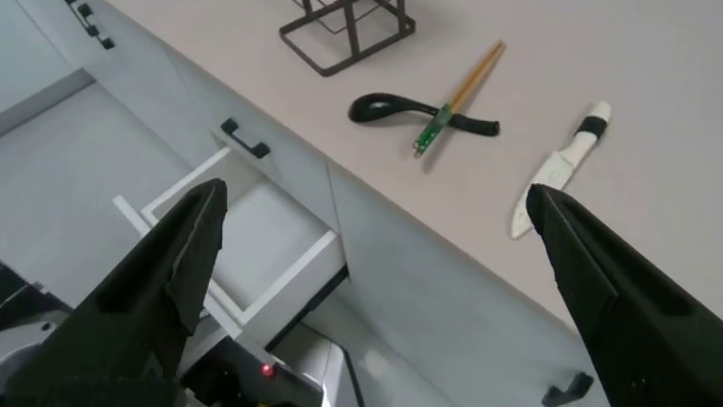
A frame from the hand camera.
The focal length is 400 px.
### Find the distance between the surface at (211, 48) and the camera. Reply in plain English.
The depth is 19.5 in.

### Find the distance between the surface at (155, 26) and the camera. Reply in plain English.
The depth is 20.8 in.

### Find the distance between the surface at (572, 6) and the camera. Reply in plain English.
The depth is 20.9 in.

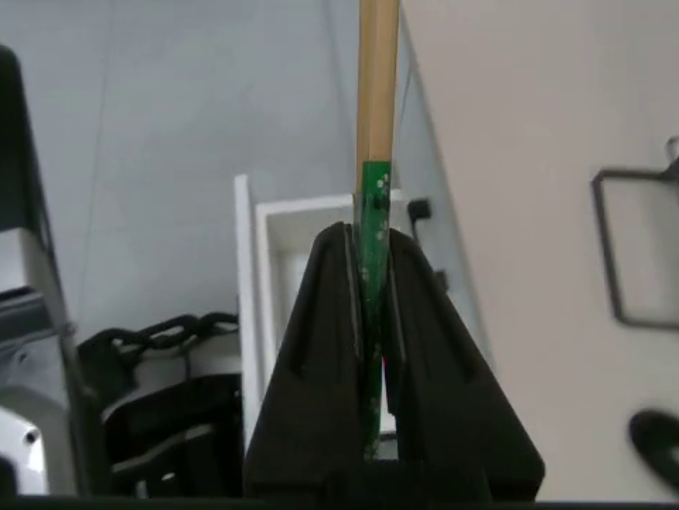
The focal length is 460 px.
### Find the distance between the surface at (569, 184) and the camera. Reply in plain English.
The depth is 13.0 in.

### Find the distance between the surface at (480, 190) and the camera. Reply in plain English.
The depth is 12.8 in.

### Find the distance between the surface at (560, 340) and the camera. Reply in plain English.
The depth is 11.2 in.

